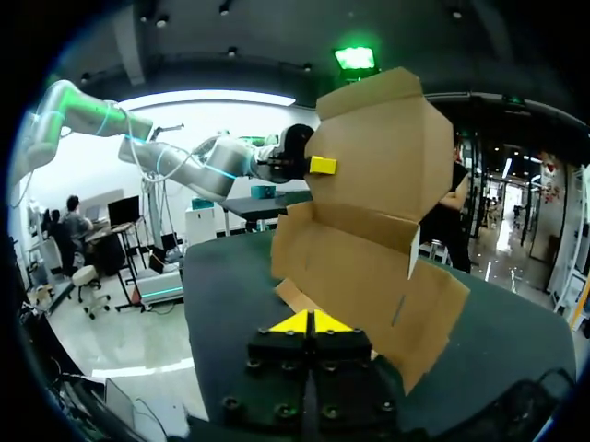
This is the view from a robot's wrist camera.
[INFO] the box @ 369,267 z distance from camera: 9.7 in
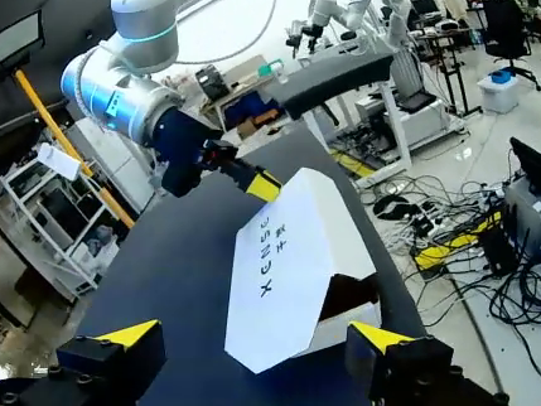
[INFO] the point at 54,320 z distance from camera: 94.2 in
